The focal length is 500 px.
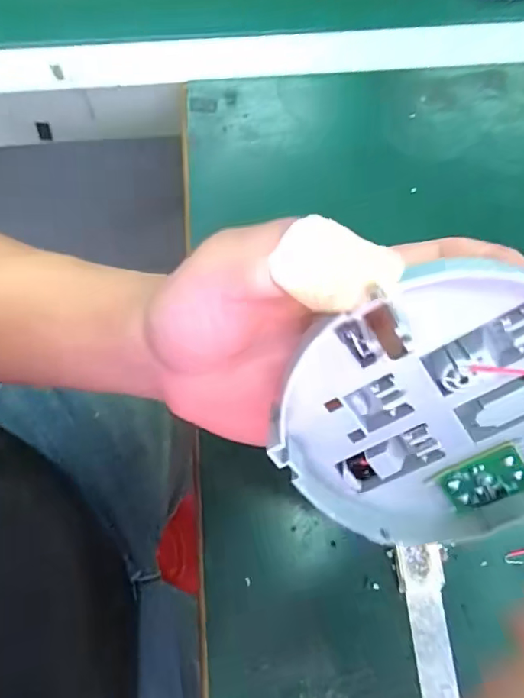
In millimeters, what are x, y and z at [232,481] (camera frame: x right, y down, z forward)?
(-17, 74, 288)

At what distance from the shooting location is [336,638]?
26.7cm

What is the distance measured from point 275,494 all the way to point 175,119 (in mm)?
289

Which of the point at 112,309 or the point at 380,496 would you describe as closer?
the point at 380,496

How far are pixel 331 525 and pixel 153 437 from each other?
20.2 cm

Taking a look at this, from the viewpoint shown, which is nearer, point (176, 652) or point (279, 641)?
point (279, 641)

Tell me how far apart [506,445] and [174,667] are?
0.370 m

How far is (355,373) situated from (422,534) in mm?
72

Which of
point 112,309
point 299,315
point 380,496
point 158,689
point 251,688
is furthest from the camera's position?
point 158,689

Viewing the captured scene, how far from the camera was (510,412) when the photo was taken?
0.169 meters

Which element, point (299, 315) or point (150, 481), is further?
point (150, 481)

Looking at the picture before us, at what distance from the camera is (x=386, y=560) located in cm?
27.3

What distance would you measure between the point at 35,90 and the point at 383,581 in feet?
1.277

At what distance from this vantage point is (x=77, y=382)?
24.5cm

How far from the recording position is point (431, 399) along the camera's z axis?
16.7 centimetres

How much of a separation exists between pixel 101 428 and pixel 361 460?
0.302 metres

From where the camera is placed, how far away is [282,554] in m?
0.281

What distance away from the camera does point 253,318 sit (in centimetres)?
16.5

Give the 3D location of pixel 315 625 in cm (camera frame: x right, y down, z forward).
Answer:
(2.8, 14.3, 27.1)

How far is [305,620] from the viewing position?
10.71 inches

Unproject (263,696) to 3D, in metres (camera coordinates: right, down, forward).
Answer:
(0.001, 0.172, 0.261)

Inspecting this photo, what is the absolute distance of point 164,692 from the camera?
41.7cm

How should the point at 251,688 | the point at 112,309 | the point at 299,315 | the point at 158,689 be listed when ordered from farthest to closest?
the point at 158,689 > the point at 251,688 > the point at 112,309 > the point at 299,315
